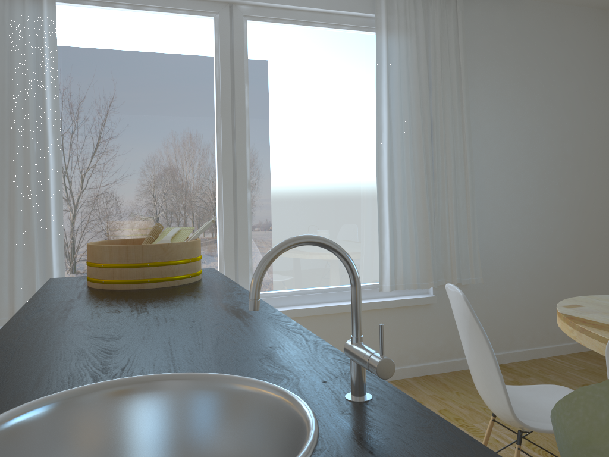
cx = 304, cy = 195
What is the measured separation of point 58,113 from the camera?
2.88 m

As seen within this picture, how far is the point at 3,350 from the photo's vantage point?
960 millimetres

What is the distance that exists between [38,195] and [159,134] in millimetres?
744

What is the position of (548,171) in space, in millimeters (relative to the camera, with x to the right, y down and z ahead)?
(1857, -180, 4014)

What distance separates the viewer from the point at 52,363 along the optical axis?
0.87 m

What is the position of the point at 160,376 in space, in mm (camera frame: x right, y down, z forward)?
(-214, 269, 783)

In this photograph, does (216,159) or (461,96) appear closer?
(216,159)

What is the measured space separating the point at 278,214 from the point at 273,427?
107 inches

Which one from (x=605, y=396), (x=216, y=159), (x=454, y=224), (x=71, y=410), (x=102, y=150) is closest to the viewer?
(x=605, y=396)

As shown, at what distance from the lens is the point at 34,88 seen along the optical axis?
2.82m

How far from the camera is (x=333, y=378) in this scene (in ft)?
2.50

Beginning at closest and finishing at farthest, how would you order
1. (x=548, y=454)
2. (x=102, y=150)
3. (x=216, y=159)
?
(x=548, y=454)
(x=102, y=150)
(x=216, y=159)

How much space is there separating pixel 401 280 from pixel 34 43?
2.57 meters

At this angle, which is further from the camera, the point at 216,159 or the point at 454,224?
the point at 454,224

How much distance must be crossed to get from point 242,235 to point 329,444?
2757 mm

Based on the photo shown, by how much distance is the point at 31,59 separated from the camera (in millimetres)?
2805

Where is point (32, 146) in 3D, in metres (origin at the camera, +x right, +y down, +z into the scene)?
(-1.43, -0.26, 2.77)

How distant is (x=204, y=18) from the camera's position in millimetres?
3265

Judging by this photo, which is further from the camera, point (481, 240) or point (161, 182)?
point (481, 240)

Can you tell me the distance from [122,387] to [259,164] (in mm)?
2641

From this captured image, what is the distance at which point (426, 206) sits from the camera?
138 inches

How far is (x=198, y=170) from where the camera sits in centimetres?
323

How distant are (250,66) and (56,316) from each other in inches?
94.4
